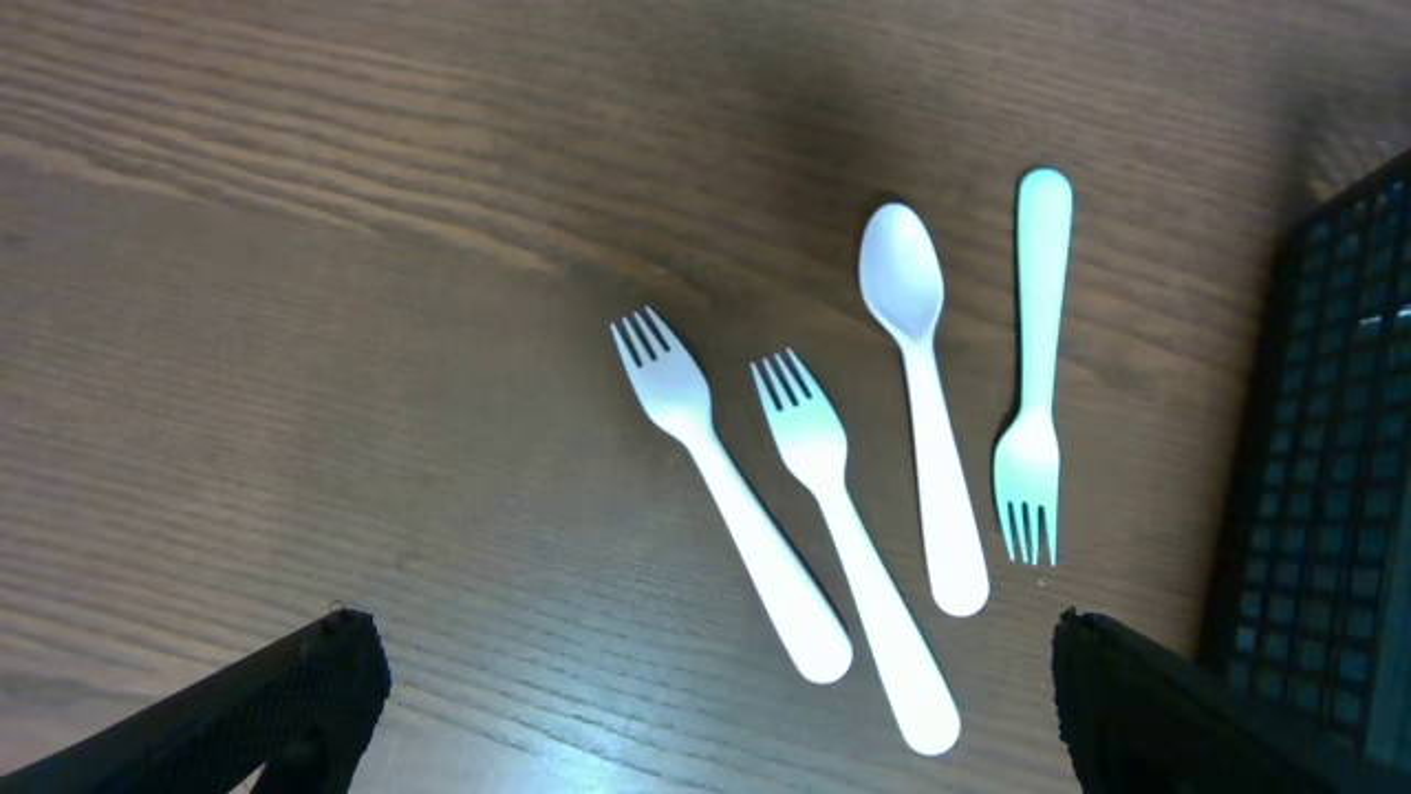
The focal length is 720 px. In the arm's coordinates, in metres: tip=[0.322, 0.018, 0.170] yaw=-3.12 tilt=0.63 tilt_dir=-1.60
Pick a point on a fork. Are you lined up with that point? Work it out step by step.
Fork: pixel (810, 440)
Where the gripper would land if it went straight down: (687, 567)
Error right in the image ≈ 0.046 m
Error up in the image ≈ 0.049 m
Image right, in the arm's axes = (cos(yaw), sin(yaw)) = (cos(-3.12), sin(-3.12)) = (-1.000, -0.022)
Image up, in the arm's axes = (-sin(yaw), cos(yaw)) = (0.022, -1.000)
Move = error right × image right + error up × image up = 0.046 × (-1.000, -0.022) + 0.049 × (0.022, -1.000) = (-0.045, -0.050) m
Goal = tip + move = (0.322, 0.018) + (-0.045, -0.050) = (0.277, -0.032) m
Length of the move = √((-0.045)² + (-0.050)²) = 0.067 m
Lined up (within 0.02 m)? 0.067 ≥ 0.02, so no
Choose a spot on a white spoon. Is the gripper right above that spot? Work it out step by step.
White spoon: pixel (905, 287)
Where the gripper would land if it went straight down: (687, 567)
Error right in the image ≈ 0.085 m
Error up in the image ≈ 0.111 m
Image right, in the arm's axes = (cos(yaw), sin(yaw)) = (cos(-3.12), sin(-3.12)) = (-1.000, -0.022)
Image up, in the arm's axes = (-sin(yaw), cos(yaw)) = (0.022, -1.000)
Move = error right × image right + error up × image up = 0.085 × (-1.000, -0.022) + 0.111 × (0.022, -1.000) = (-0.083, -0.113) m
Goal = tip + move = (0.322, 0.018) + (-0.083, -0.113) = (0.239, -0.095) m
Length of the move = √((-0.083)² + (-0.113)²) = 0.140 m
Lined up (within 0.02 m)? 0.140 ≥ 0.02, so no
